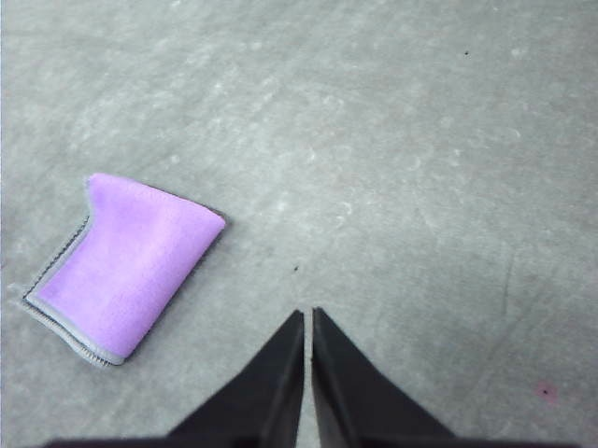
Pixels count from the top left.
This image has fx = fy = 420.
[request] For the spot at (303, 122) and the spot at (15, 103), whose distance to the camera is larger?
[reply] spot at (15, 103)
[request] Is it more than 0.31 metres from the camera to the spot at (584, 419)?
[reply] No
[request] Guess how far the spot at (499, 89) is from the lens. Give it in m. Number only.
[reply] 0.335
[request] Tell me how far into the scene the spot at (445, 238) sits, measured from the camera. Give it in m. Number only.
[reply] 0.276
